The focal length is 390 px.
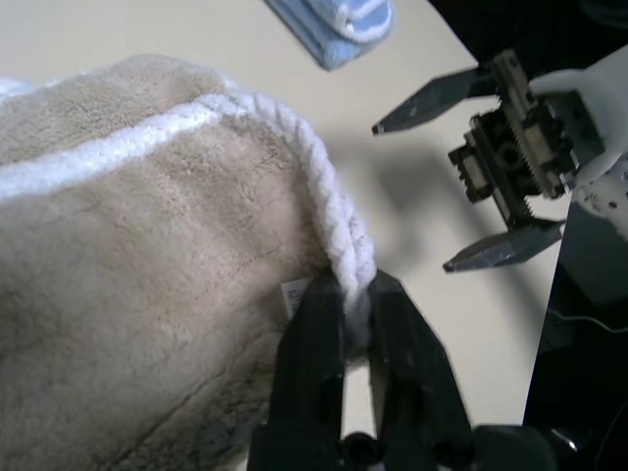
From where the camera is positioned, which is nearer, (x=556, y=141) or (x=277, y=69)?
(x=556, y=141)

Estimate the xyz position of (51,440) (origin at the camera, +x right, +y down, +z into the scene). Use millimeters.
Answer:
(-103, 78, 152)

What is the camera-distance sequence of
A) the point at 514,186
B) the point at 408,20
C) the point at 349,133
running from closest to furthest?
the point at 514,186
the point at 349,133
the point at 408,20

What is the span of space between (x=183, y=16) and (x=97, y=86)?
0.363ft

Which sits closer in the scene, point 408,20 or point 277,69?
point 277,69

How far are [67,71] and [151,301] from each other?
5.00 inches

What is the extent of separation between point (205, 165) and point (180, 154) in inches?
0.51

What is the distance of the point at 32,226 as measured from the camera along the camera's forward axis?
16.3 centimetres

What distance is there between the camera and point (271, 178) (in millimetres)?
179

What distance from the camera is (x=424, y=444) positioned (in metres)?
0.089

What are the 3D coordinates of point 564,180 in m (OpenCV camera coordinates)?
(0.136, -0.033, 0.207)

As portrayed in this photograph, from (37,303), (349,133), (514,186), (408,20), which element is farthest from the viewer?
(408,20)

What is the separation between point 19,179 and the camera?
0.167 meters

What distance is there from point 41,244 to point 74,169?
36mm

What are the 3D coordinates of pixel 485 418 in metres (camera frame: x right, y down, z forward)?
(0.112, 0.116, 0.250)

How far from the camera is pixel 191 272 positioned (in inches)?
6.84

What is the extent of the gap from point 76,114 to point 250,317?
12.5 centimetres

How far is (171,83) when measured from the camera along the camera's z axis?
0.598 ft

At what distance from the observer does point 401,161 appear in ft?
1.079

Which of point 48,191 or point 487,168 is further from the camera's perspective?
point 487,168

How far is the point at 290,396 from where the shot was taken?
0.345ft

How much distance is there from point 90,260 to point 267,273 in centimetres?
7.7

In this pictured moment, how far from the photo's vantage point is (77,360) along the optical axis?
0.158 meters
